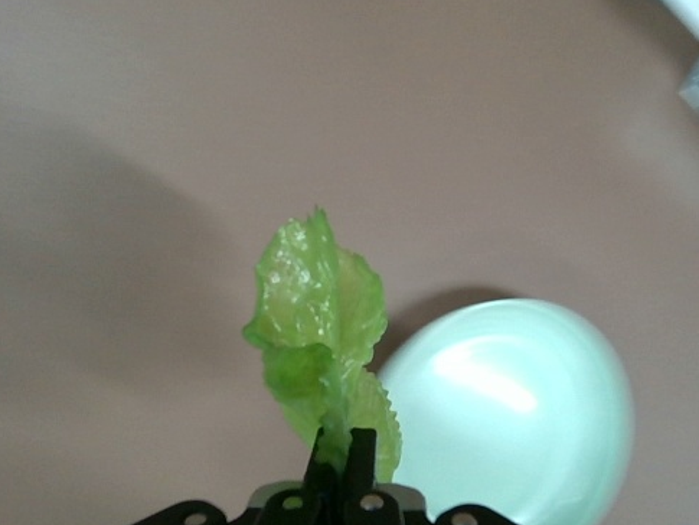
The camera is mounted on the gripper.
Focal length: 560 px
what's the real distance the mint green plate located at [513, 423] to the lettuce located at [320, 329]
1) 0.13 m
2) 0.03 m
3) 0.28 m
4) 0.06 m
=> 3)
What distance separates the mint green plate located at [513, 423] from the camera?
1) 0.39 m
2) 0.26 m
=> 1)
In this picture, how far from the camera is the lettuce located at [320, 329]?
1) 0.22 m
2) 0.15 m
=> 2)
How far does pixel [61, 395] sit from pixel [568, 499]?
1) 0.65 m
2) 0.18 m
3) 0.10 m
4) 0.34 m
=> 4)
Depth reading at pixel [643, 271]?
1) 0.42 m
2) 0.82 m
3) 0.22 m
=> 1)
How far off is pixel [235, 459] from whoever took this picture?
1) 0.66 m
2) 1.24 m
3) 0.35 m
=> 3)
